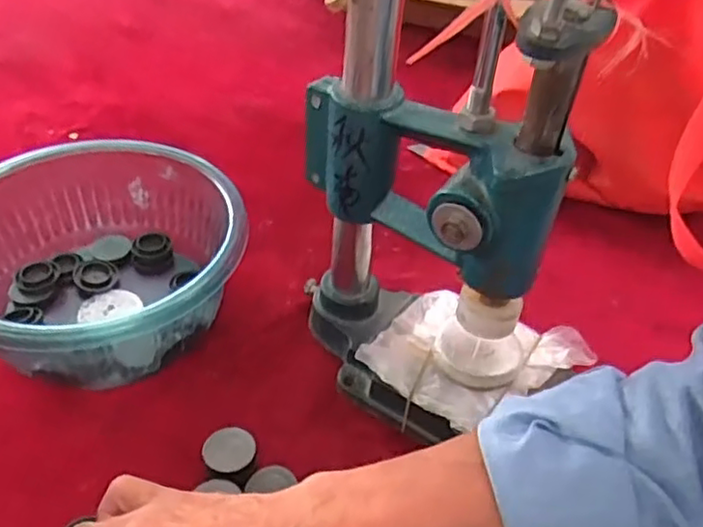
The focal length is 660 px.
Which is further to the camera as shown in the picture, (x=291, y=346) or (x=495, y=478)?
(x=291, y=346)

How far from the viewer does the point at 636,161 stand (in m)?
0.611

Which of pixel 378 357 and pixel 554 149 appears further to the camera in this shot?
pixel 378 357

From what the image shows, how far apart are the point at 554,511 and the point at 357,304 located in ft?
0.701

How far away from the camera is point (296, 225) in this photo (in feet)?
1.982

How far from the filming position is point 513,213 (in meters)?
0.338

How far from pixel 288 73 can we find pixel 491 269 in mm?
549

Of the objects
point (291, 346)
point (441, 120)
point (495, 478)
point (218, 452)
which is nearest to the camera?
point (495, 478)

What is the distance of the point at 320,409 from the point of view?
0.462 meters

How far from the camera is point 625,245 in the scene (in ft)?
2.011

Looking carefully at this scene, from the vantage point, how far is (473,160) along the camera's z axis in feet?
1.162

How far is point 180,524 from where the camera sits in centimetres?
30.2

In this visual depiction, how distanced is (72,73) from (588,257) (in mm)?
651

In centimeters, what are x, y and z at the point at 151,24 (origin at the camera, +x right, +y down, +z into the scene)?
(-27.9, -33.3, 91.0)

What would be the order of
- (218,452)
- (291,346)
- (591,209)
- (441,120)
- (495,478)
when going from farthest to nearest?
1. (591,209)
2. (291,346)
3. (218,452)
4. (441,120)
5. (495,478)

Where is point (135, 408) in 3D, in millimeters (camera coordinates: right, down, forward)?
(-147, 99, 445)

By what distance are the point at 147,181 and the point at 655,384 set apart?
1.349 feet

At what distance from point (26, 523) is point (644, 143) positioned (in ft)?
1.866

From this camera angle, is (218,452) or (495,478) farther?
(218,452)

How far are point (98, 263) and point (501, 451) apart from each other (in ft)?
1.212

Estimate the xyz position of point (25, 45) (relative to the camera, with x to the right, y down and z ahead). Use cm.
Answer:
(-43.7, -29.2, 87.5)

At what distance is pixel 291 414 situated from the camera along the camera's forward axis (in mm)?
453

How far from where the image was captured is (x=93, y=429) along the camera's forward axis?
432mm
